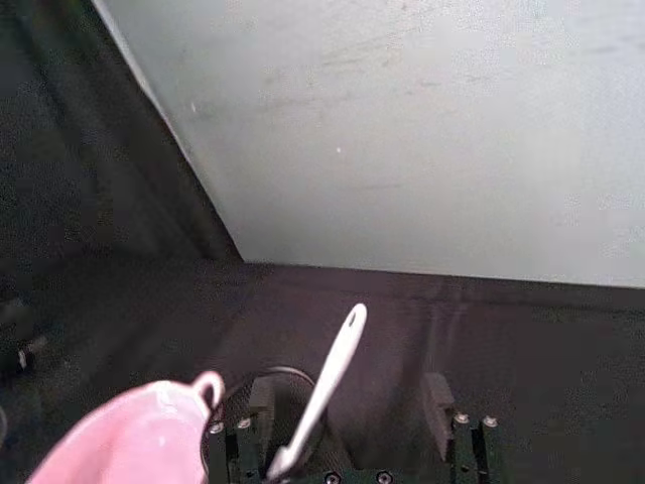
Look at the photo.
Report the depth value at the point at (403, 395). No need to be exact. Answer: 36 centimetres or so.
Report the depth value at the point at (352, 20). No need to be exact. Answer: 62 centimetres or so.
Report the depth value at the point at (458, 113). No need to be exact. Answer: 64 centimetres or so.
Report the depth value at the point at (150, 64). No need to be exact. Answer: 85 centimetres or so.
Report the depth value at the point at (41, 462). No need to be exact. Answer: 44 centimetres or so.
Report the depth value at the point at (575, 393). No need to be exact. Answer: 31 centimetres or so.
